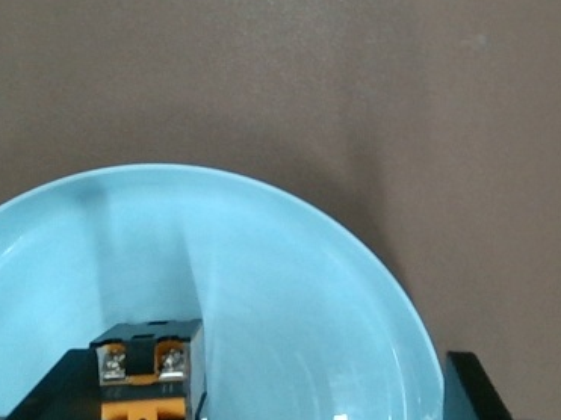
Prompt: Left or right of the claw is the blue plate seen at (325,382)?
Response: The blue plate? right.

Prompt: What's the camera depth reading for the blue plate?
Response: About 0.202 metres from the camera.

